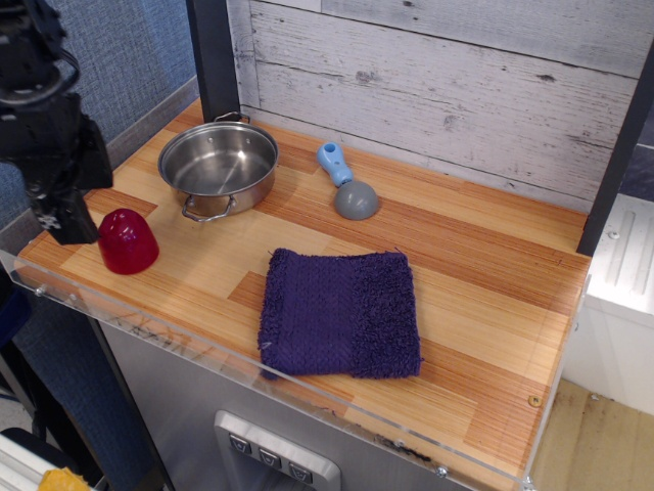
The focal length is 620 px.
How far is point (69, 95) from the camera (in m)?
0.430
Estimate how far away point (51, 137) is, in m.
0.378
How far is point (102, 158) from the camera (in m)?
0.445
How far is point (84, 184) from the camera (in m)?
0.464
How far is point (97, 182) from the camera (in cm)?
46.3
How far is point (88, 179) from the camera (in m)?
0.460
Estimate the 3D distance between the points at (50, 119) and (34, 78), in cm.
2.6
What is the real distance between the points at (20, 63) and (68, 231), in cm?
11.8
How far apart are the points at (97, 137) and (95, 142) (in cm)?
0.4
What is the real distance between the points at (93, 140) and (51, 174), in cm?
6.2
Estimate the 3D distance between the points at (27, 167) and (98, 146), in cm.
6.3
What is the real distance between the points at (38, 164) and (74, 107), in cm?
5.6
